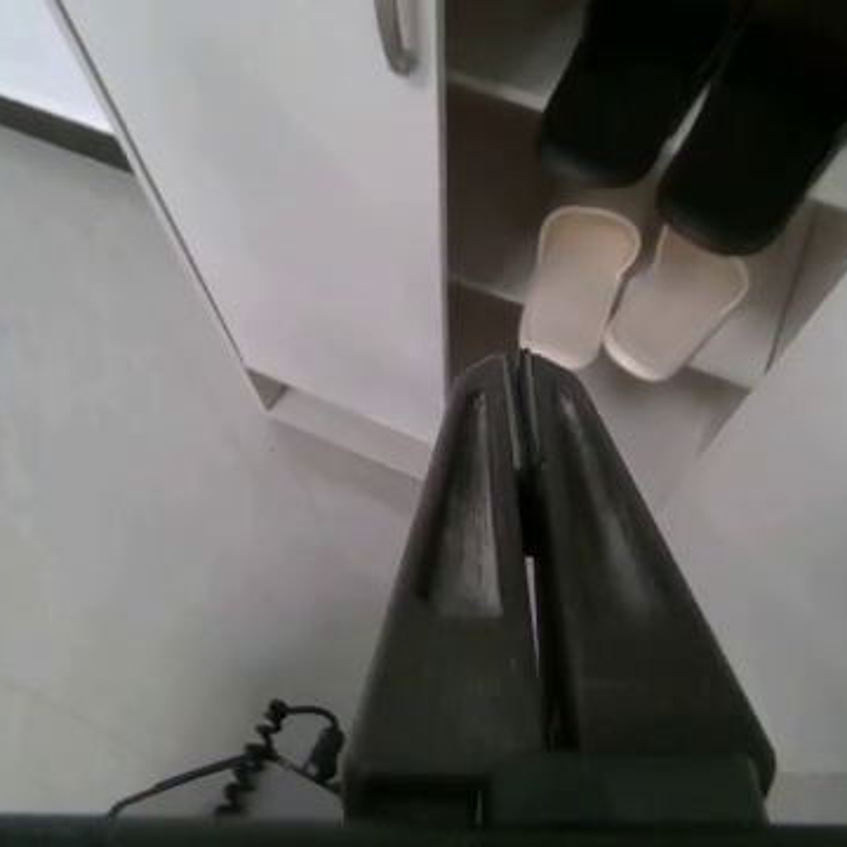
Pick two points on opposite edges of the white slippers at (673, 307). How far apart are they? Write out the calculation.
Physical size ≈ 9.2 cm
Endpoints: (629, 281), (713, 332)
Apparent size = √((713 − 629)² + (332 − 281)²) = 98 px
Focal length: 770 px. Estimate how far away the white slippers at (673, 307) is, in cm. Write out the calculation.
Depth = focal length × physical size / apparent size = 770 × 9.2 / 98 = 72.3 cm
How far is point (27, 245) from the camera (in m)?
1.261
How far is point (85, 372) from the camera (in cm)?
117.3
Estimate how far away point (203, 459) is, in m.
1.104
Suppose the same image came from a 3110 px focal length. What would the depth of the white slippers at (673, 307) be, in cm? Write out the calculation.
Depth = focal length × physical size / apparent size = 3110 × 9.2 / 98 = 292.0 cm
